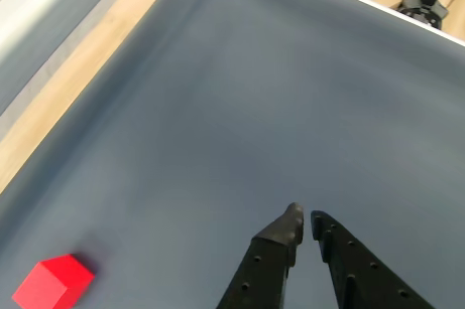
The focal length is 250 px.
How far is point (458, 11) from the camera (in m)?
1.11
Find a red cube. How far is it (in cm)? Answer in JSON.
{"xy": [52, 287], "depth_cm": 17.2}
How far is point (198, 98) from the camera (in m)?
0.24
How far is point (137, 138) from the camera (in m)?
0.23
